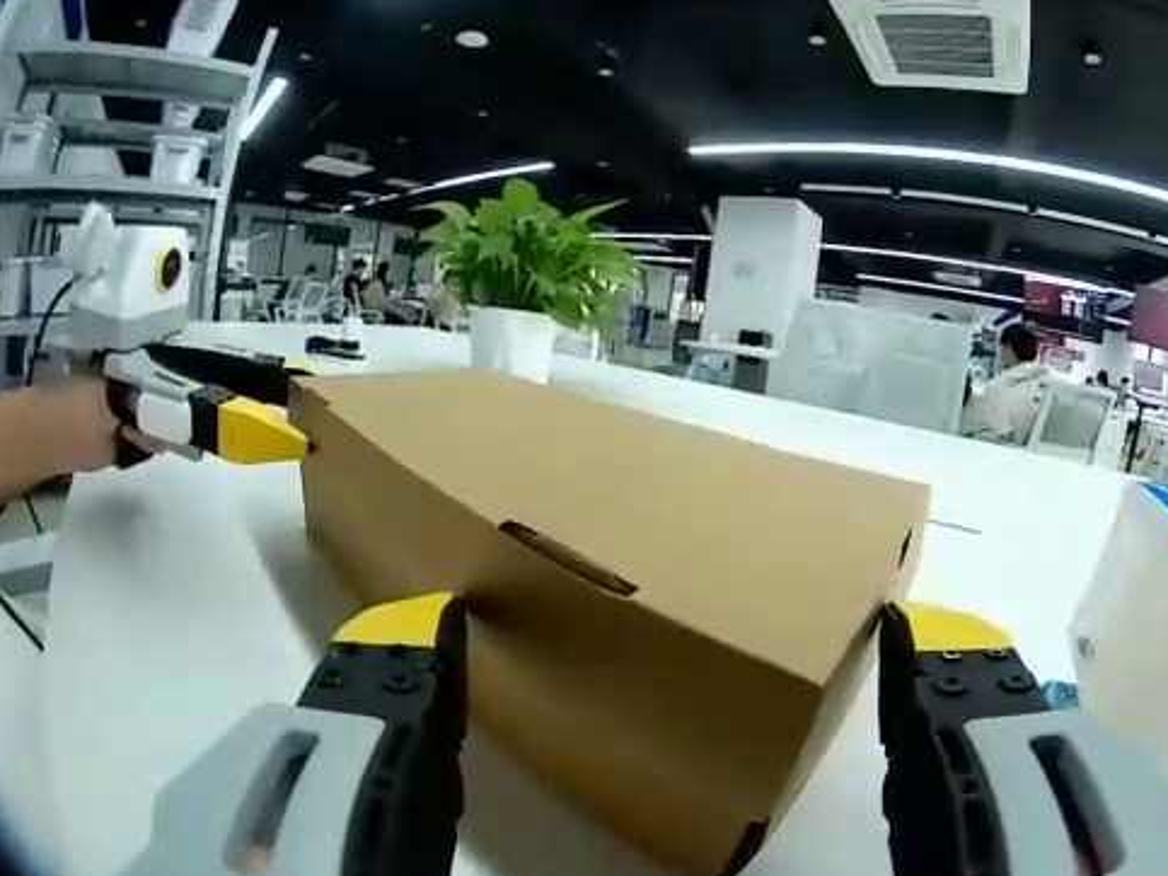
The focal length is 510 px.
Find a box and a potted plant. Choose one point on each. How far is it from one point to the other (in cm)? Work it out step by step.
Box: at (675, 586), depth ≈ 9.6 cm
Potted plant: at (525, 264), depth ≈ 74.2 cm
Difference in the image plane ≈ 29.3 cm
Depth difference = 74.2 − 9.6 = 64.6 cm
Straight-line distance = √(difference in the image plane² + depth difference²) = √(29.3² + 64.6²) = 70.9 cm
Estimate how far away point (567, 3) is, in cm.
240.8
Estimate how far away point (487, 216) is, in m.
0.760
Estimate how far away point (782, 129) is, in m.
3.687
